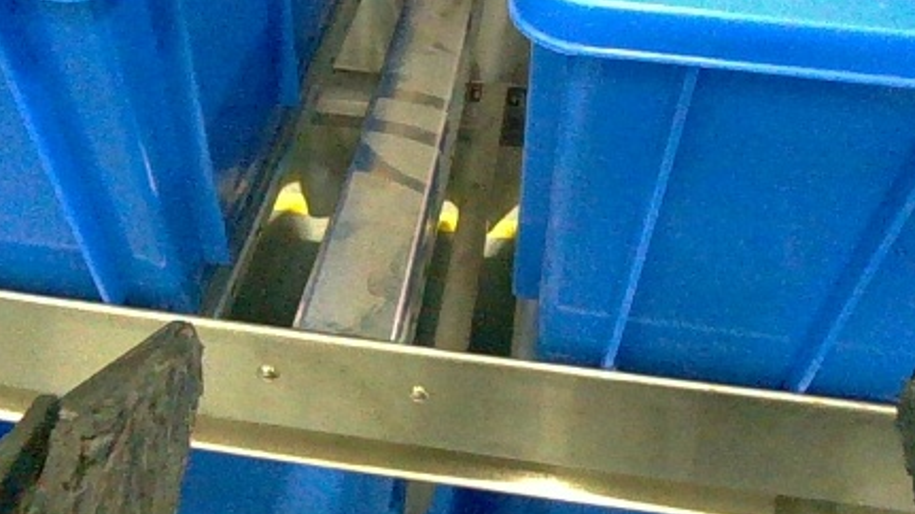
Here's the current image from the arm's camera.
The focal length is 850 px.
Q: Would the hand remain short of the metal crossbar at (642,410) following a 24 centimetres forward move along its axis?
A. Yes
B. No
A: B
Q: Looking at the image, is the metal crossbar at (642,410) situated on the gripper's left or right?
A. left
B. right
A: B
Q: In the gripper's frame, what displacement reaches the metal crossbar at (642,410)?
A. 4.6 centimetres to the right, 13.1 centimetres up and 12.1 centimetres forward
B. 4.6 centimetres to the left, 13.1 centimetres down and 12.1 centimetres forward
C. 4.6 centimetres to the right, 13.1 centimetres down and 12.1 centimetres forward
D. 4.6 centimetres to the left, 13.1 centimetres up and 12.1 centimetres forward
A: C
